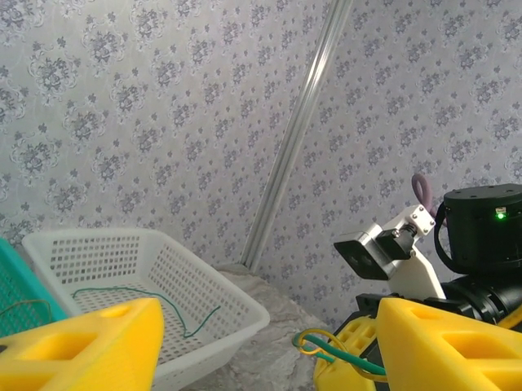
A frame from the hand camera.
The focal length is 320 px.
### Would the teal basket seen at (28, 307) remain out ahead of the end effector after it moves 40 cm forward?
nope

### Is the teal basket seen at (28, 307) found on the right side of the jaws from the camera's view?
nope

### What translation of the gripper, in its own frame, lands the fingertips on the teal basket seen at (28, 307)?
left 29.0 cm, down 21.5 cm and forward 21.5 cm

